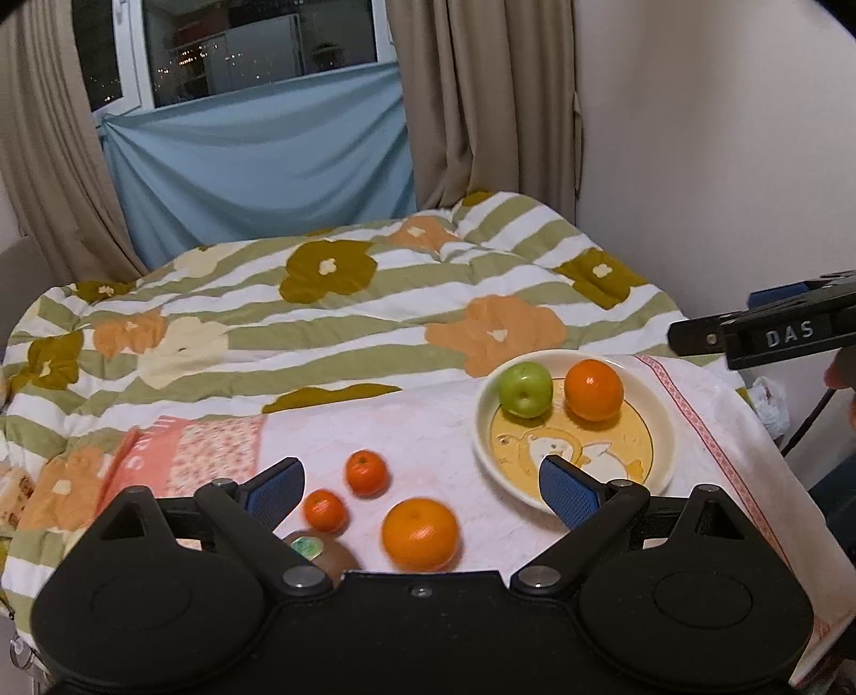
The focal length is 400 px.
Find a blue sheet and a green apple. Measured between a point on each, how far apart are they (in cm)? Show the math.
Blue sheet: at (257, 161), depth ≈ 123.1 cm
Green apple: at (526, 389), depth ≈ 35.7 cm
Offset in the image plane ≈ 105.6 cm
Depth offset = 123.1 − 35.7 = 87.4 cm
Straight-line distance = √(offset in the image plane² + depth offset²) = √(105.6² + 87.4²) = 137.1 cm
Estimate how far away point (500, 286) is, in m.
0.88
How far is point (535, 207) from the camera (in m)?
1.09
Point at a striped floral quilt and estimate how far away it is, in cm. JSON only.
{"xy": [321, 321], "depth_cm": 84.5}
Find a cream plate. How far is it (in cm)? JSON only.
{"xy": [664, 428], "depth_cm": 33.0}
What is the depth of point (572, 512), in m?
0.11
